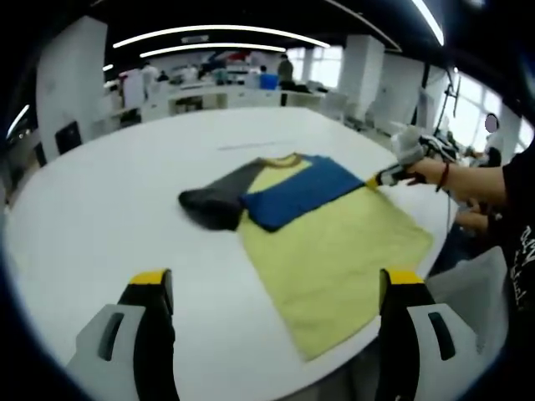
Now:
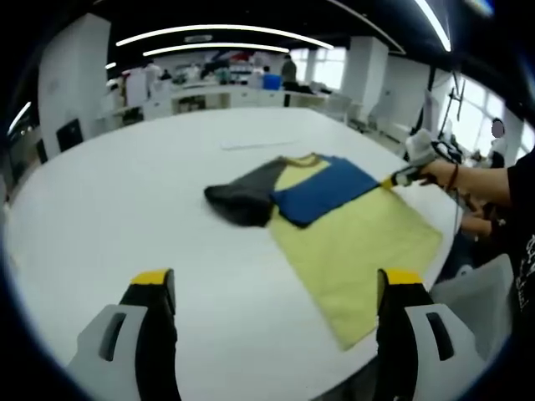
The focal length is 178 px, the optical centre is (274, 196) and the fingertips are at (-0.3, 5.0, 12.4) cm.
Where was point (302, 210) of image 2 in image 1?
[273, 213]
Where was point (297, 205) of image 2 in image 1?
[269, 209]
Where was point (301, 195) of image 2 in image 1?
[275, 197]
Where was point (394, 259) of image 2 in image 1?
[375, 263]
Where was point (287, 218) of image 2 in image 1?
[257, 222]
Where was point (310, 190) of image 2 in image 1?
[285, 192]
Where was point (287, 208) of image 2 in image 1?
[258, 212]
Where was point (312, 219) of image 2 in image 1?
[283, 222]
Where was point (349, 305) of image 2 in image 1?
[317, 313]
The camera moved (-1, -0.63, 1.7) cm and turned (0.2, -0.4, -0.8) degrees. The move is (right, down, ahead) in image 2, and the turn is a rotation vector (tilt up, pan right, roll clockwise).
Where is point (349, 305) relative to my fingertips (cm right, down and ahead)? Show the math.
Same point in image 1: (317, 313)
Lens distortion: too large to triangulate
Depth by eye ≈ 18.6 cm
Right of the camera ≈ 9.8 cm
Down from the camera ≈ 14.3 cm
From the fingertips = (right, down, depth) − fingertips = (9.8, 14.3, 18.6) − (-0.3, 5.0, 12.4) = (10.1, 9.3, 6.2) cm
Between the fingers? no
